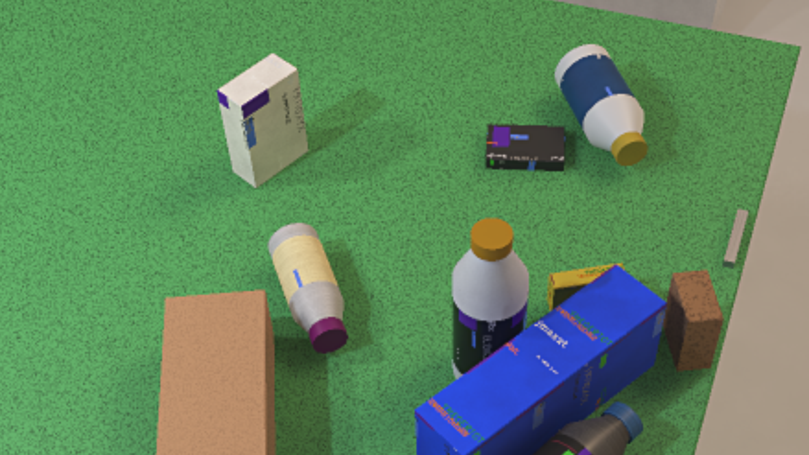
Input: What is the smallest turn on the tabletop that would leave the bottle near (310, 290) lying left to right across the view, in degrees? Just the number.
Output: 71
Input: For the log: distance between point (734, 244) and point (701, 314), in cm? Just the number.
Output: 14.3
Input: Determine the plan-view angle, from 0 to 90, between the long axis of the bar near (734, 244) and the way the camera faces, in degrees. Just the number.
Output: 22
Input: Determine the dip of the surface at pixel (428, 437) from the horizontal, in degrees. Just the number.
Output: 89
